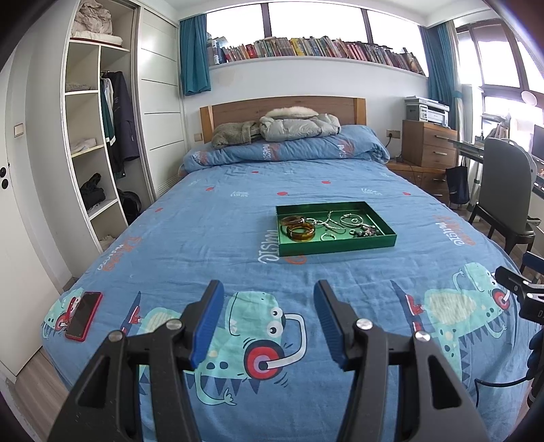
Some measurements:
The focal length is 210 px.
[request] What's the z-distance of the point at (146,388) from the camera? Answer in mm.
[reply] 216 mm
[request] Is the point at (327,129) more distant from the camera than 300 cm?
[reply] no
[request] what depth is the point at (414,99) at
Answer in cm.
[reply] 133.1 cm
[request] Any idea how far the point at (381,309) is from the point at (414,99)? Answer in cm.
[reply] 207.8 cm
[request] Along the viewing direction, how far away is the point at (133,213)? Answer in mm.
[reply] 1370 mm
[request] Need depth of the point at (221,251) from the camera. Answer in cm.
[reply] 51.4 cm
